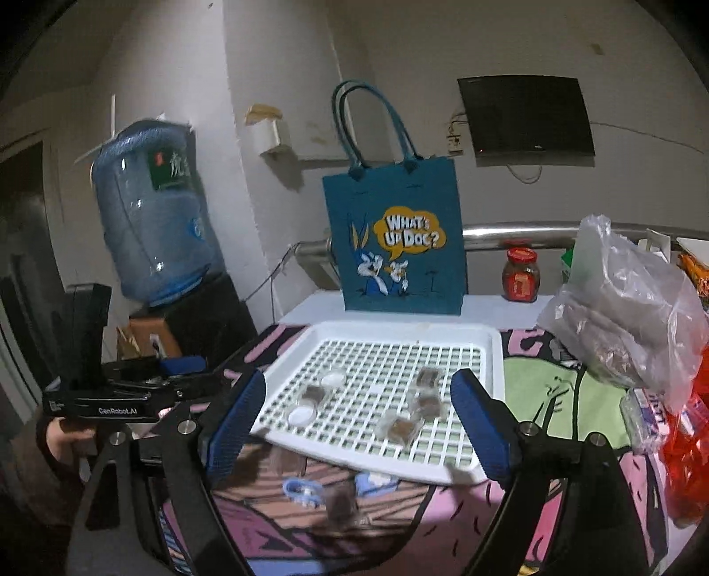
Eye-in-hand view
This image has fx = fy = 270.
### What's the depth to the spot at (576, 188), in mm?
1151 millimeters

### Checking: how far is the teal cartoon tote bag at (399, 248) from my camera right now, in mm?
535 millimeters

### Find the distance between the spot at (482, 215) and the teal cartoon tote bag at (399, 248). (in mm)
1247 millimeters

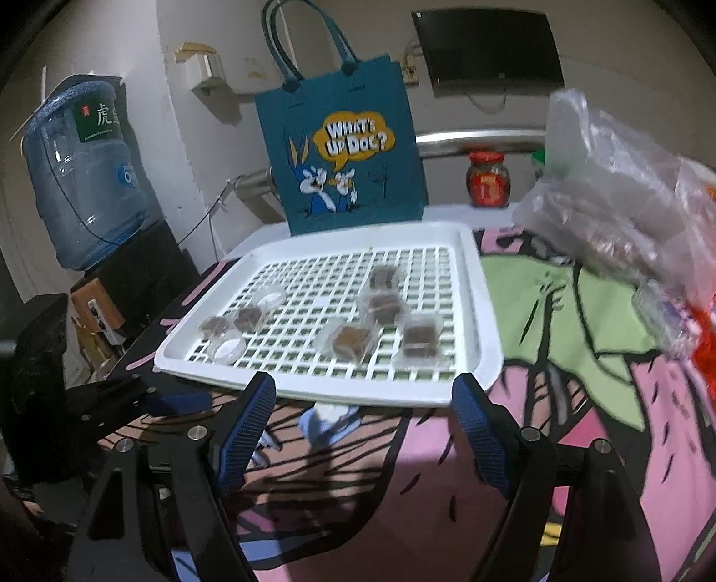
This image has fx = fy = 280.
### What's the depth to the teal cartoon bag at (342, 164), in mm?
462 millimeters

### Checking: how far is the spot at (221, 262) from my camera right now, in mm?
504 millimeters

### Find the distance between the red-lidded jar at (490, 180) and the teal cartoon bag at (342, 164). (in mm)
264 millimeters

